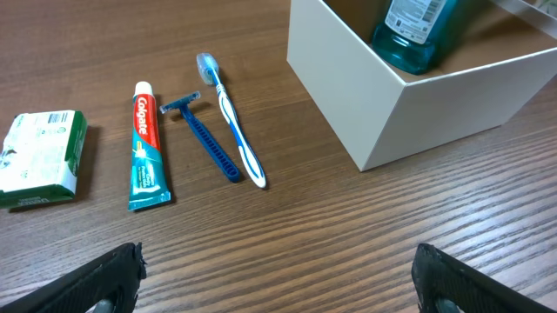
Query: For this frame, decide whether the end effector is aligned with the blue razor at x=223, y=161 to within 40 mm.
Result: No.
Query: For this frame, decide whether the end effector is aligned with the toothbrush at x=207, y=65 to within 50 mm.
Result: No.
Query: hmm, the handle at x=250, y=161... left of my hand or right? Reply in plain English.
Result: To line up with the handle at x=250, y=161, the gripper must shift left.
Query: How far is it from the fingertips to the box at x=45, y=138? Give it in mm. Reply in plain English.
Result: Right now, the box at x=45, y=138 is 252 mm from the gripper tips.
